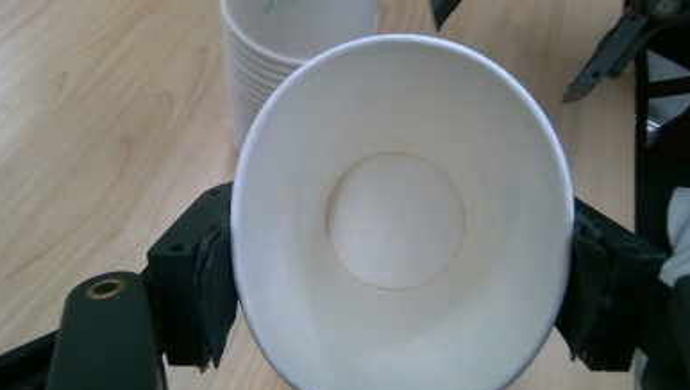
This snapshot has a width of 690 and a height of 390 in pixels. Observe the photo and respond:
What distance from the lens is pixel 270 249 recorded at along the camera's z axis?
0.295 feet

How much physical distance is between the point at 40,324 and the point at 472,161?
0.708 feet

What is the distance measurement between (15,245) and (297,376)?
20.6cm

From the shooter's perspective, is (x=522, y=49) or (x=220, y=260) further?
(x=522, y=49)

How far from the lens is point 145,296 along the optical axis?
0.209ft

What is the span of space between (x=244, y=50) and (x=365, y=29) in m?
0.054

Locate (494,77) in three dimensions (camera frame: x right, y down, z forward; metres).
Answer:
(0.031, -0.024, 0.081)

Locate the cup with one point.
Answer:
(401, 228)

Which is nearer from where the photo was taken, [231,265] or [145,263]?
[231,265]

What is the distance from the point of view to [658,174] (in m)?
0.361

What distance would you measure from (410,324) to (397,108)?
54 millimetres

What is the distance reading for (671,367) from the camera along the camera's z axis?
63 millimetres

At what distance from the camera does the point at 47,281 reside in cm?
19.7

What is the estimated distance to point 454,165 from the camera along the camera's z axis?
0.107 meters

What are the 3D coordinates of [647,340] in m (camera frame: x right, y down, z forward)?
(0.054, 0.026, 0.069)

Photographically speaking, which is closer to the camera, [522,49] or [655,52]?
[522,49]

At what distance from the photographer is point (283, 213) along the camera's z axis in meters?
0.095

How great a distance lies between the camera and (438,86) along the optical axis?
0.295 ft
